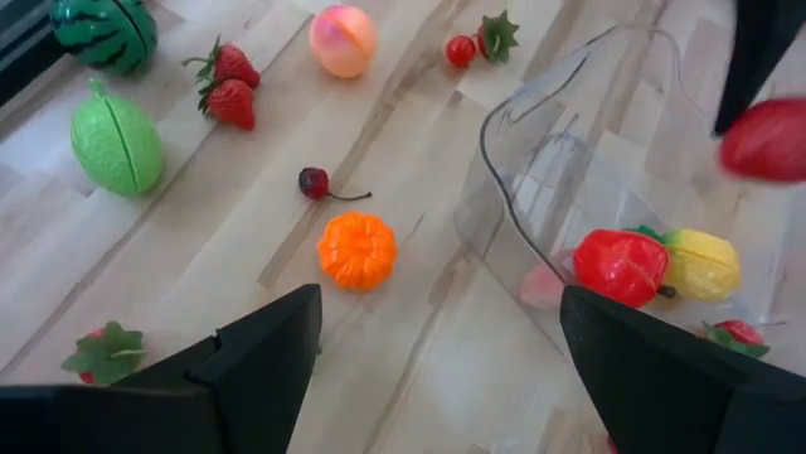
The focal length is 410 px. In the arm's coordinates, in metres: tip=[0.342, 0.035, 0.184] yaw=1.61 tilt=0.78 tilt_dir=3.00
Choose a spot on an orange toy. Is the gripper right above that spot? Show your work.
Orange toy: pixel (357, 247)
Going straight down, the gripper lands at: (377, 366)
Gap right in the image ≈ -0.018 m
Gap up in the image ≈ 0.068 m
Image right, in the arm's axes = (cos(yaw), sin(yaw)) = (cos(1.61), sin(1.61)) = (-0.039, 0.999)
Image up, in the arm's axes = (-sin(yaw), cos(yaw)) = (-0.999, -0.039)
Move = gap right × image right + gap up × image up = -0.018 × (-0.039, 0.999) + 0.068 × (-0.999, -0.039) = (-0.067, -0.021) m
Goal = tip + move = (0.342, 0.035) + (-0.067, -0.021) = (0.275, 0.014) m
Length of the move = √((-0.067)² + (-0.021)²) = 0.070 m
Lined up (within 0.02 m)? 0.070 ≥ 0.02, so no
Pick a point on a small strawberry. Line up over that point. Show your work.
Small strawberry: pixel (228, 95)
Going straight down, the gripper lands at: (377, 366)
Gap right in the image ≈ -0.115 m
Gap up in the image ≈ 0.180 m
Image right, in the arm's axes = (cos(yaw), sin(yaw)) = (cos(1.61), sin(1.61)) = (-0.039, 0.999)
Image up, in the arm's axes = (-sin(yaw), cos(yaw)) = (-0.999, -0.039)
Move = gap right × image right + gap up × image up = -0.115 × (-0.039, 0.999) + 0.180 × (-0.999, -0.039) = (-0.175, -0.122) m
Goal = tip + move = (0.342, 0.035) + (-0.175, -0.122) = (0.167, -0.087) m
Length of the move = √((-0.175)² + (-0.122)²) = 0.213 m
Lined up before the move (within 0.02 m)? 0.213 ≥ 0.02, so no
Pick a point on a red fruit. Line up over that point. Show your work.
Red fruit: pixel (762, 150)
Going straight down, the gripper lands at: (377, 366)
Gap right in the image ≈ 0.156 m
Gap up in the image ≈ 0.079 m
Image right, in the arm's axes = (cos(yaw), sin(yaw)) = (cos(1.61), sin(1.61)) = (-0.039, 0.999)
Image up, in the arm's axes = (-sin(yaw), cos(yaw)) = (-0.999, -0.039)
Move = gap right × image right + gap up × image up = 0.156 × (-0.039, 0.999) + 0.079 × (-0.999, -0.039) = (-0.085, 0.153) m
Goal = tip + move = (0.342, 0.035) + (-0.085, 0.153) = (0.257, 0.188) m
Length of the move = √((-0.085)² + 0.153²) = 0.175 m
Lined up before the move (within 0.02 m)? 0.175 ≥ 0.02, so no
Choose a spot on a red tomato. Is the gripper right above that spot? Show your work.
Red tomato: pixel (620, 257)
Going straight down, the gripper lands at: (377, 366)
Gap right in the image ≈ 0.154 m
Gap up in the image ≈ 0.065 m
Image right, in the arm's axes = (cos(yaw), sin(yaw)) = (cos(1.61), sin(1.61)) = (-0.039, 0.999)
Image up, in the arm's axes = (-sin(yaw), cos(yaw)) = (-0.999, -0.039)
Move = gap right × image right + gap up × image up = 0.154 × (-0.039, 0.999) + 0.065 × (-0.999, -0.039) = (-0.071, 0.151) m
Goal = tip + move = (0.342, 0.035) + (-0.071, 0.151) = (0.271, 0.186) m
Length of the move = √((-0.071)² + 0.151²) = 0.167 m
Lined up (within 0.02 m)? 0.167 ≥ 0.02, so no
